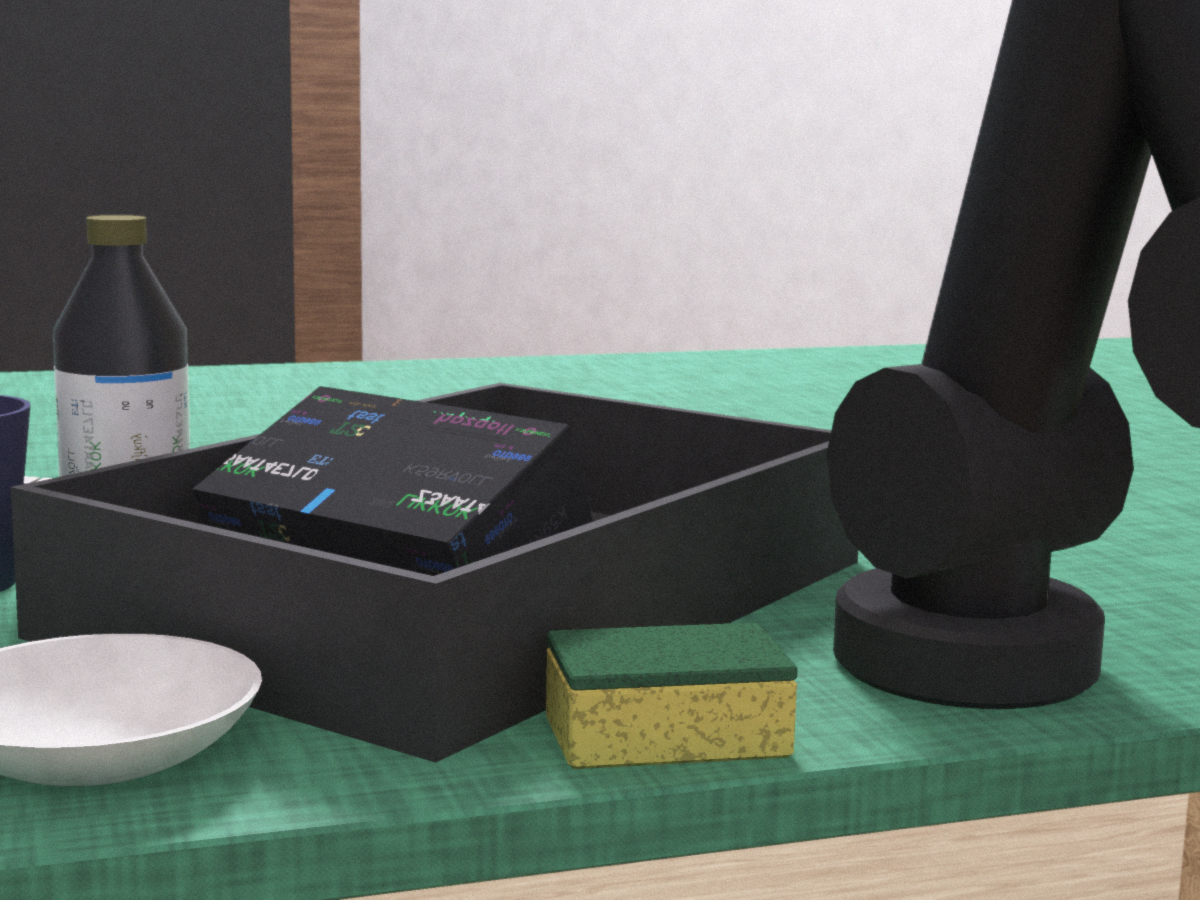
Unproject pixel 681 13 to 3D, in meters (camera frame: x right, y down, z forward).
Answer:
(0.194, -1.038, 4.245)

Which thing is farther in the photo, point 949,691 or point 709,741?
point 949,691

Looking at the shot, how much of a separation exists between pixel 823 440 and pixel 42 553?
0.432 metres

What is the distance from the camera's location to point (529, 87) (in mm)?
4531

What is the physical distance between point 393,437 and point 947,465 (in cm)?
27.9

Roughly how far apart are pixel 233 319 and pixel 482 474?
167.4 centimetres

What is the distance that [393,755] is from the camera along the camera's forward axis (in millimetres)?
725

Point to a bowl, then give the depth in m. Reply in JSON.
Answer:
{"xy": [115, 705], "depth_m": 0.756}

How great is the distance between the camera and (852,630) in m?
0.822

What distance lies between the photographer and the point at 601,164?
4.444 metres

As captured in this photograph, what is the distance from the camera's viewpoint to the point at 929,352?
802 mm

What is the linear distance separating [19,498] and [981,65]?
130.14 inches

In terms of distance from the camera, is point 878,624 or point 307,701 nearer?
point 307,701

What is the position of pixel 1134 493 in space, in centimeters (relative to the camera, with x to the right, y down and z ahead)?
(36.3, 3.0, 121.2)

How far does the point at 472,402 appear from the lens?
3.675 ft

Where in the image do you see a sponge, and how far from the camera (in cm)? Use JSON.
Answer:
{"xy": [669, 695], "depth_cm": 71.4}

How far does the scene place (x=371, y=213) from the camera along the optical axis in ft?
16.082

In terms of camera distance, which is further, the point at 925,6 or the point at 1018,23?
the point at 925,6

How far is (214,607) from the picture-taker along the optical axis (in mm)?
778
